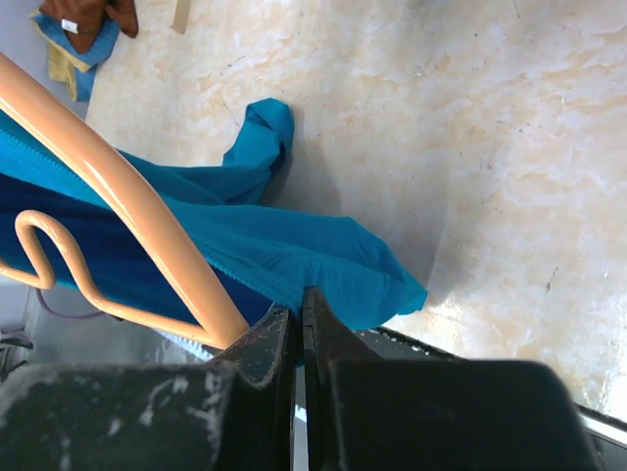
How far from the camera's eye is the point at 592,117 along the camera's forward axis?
32.1 cm

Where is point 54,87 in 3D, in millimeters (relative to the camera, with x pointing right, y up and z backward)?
(-506, 295, -741)

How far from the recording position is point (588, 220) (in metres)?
0.317

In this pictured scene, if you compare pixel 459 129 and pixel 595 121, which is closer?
pixel 595 121

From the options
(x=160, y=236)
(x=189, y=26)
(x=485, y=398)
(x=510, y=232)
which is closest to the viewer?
(x=485, y=398)

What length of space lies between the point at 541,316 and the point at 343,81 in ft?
1.059

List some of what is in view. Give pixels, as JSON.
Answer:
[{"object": "t-shirt", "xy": [294, 255]}, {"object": "hanger", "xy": [127, 196]}]

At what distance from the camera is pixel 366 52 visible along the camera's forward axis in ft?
1.435

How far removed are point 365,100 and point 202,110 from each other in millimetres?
269

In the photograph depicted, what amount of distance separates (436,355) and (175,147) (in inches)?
18.83

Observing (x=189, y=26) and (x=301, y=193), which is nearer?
(x=301, y=193)

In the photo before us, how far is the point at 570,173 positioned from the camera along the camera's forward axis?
32.6cm

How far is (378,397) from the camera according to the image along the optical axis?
3.3 centimetres

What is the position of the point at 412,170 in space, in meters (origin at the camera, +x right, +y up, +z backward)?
(0.103, 0.071, -0.399)

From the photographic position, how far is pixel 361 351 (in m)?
0.084

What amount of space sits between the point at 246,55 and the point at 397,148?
10.84 inches

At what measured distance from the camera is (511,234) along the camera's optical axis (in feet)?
1.135

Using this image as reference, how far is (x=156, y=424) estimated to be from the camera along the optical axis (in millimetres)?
31
